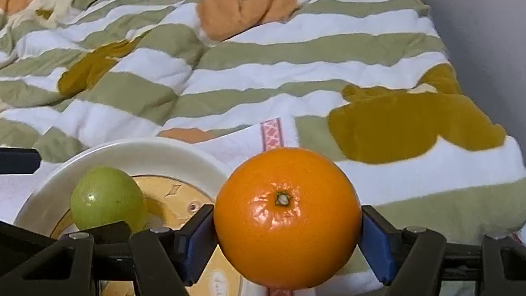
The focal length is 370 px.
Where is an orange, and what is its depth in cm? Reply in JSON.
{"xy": [286, 212], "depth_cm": 11.3}
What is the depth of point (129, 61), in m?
0.615
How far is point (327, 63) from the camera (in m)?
0.648
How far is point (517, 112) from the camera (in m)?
0.659
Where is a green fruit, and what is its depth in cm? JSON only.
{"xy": [107, 196], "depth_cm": 22.2}
